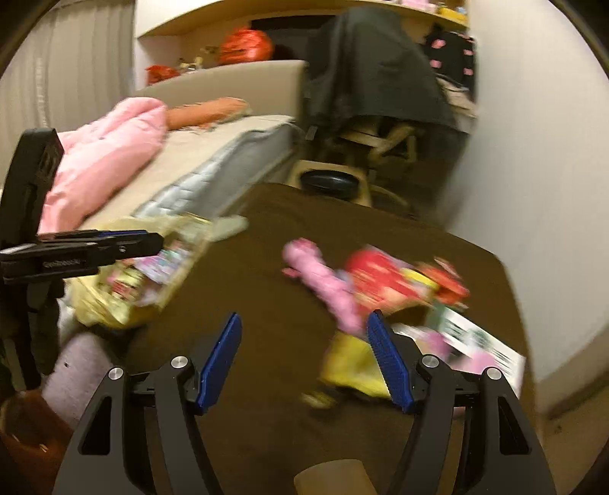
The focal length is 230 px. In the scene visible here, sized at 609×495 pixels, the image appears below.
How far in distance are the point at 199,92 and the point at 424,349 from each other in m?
1.652

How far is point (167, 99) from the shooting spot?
1.177 metres

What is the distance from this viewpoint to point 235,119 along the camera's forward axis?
1015mm

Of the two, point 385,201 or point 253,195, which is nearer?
point 253,195

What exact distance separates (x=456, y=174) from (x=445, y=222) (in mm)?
306

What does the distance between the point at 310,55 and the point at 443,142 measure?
71.9 cm

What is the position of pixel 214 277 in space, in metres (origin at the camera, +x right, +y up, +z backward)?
(-0.111, -0.026, -0.274)

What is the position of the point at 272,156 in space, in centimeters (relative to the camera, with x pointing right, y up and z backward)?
(-14.0, 43.7, -96.8)

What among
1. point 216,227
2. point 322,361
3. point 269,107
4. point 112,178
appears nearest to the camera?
point 322,361

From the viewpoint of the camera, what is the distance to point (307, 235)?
348mm

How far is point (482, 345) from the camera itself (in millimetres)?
201

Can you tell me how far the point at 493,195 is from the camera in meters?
0.711

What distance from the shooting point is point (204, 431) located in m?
0.150

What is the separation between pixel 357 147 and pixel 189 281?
105.3 centimetres

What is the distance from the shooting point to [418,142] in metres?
0.881

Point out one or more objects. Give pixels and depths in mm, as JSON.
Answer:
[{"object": "yellow wrapper", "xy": [350, 366], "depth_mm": 166}, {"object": "white printed packet", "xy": [480, 343], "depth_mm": 203}]

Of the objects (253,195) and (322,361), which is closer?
(322,361)

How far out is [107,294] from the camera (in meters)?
0.262
